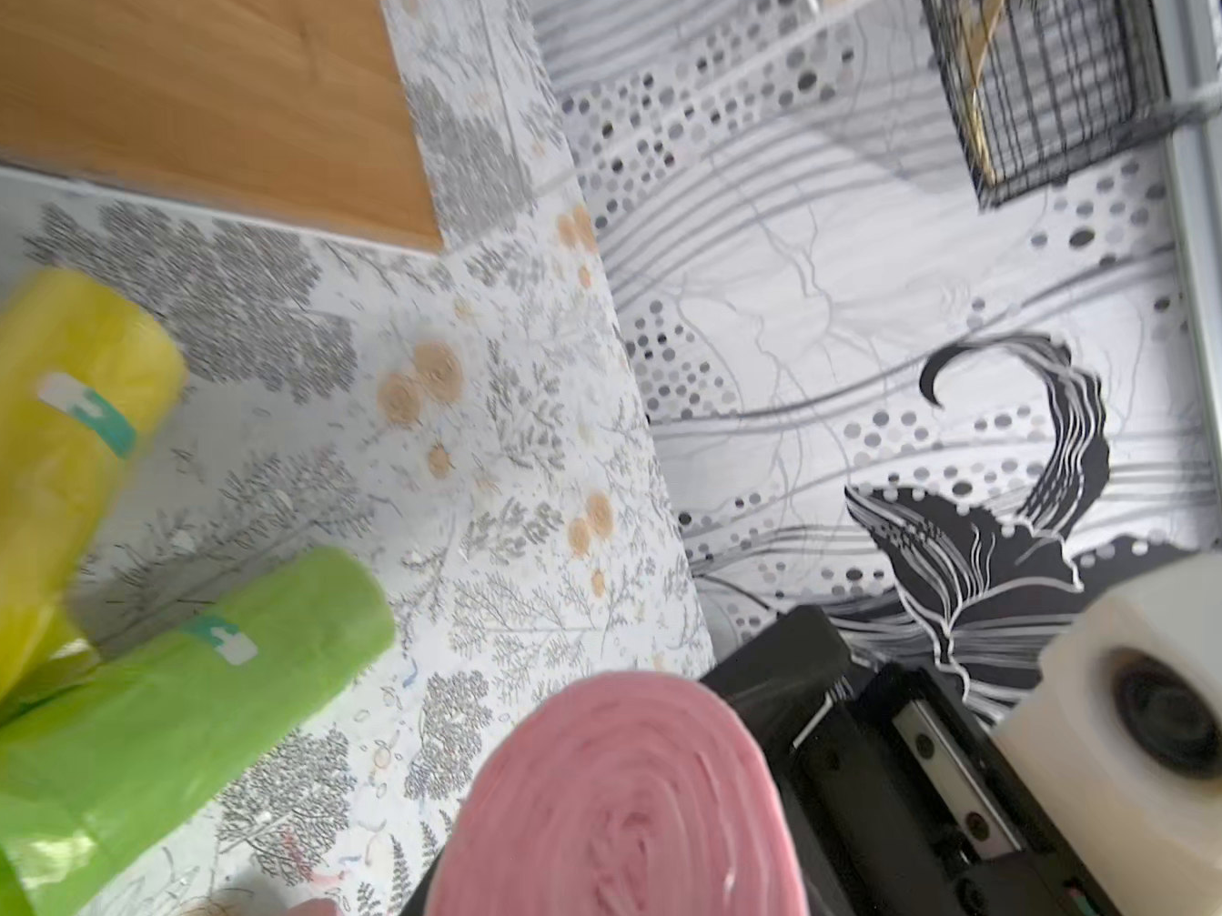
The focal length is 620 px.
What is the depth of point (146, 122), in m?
0.245
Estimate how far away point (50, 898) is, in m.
0.156
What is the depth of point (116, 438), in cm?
18.7
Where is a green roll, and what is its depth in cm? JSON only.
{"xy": [23, 822], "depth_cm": 15.2}
